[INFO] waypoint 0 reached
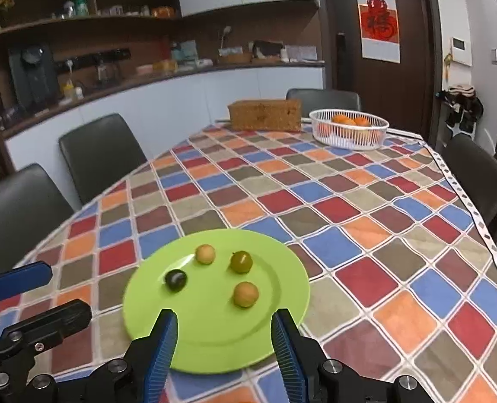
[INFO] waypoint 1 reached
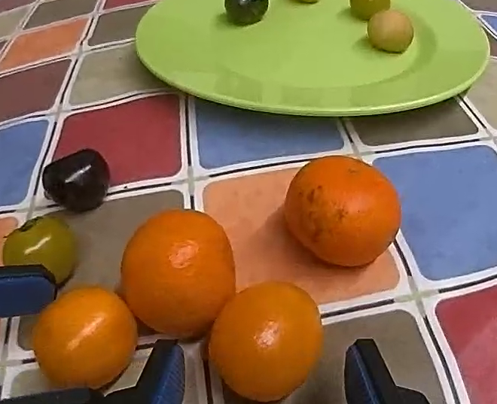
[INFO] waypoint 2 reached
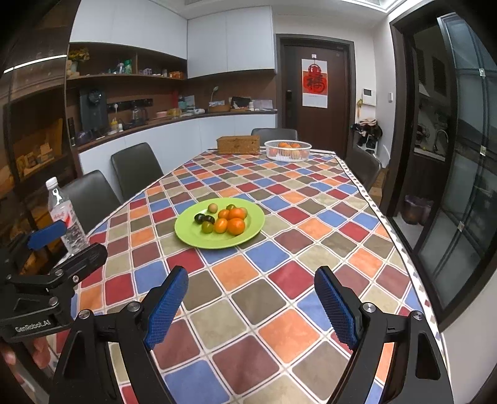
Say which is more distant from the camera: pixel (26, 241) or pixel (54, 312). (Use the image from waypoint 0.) pixel (26, 241)
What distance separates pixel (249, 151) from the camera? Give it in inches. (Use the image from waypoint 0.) about 29.3 inches
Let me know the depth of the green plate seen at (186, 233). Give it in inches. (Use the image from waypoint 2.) about 16.7 inches
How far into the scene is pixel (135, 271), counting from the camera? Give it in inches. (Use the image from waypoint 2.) about 13.1 inches
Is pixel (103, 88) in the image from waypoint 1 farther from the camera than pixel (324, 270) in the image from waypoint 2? yep
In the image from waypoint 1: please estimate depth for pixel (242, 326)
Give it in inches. about 4.9 inches
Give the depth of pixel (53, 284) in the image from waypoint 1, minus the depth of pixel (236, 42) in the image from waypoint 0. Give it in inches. -71.4 inches
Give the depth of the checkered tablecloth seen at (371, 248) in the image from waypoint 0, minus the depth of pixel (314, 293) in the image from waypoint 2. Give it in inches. 2.8 inches
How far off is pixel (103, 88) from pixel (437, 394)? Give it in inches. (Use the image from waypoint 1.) about 9.4 inches
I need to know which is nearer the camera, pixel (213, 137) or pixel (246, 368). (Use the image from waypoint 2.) pixel (246, 368)
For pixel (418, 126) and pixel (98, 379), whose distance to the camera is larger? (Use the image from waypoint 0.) pixel (418, 126)
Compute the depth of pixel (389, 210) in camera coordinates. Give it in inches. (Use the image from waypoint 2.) about 69.5 inches
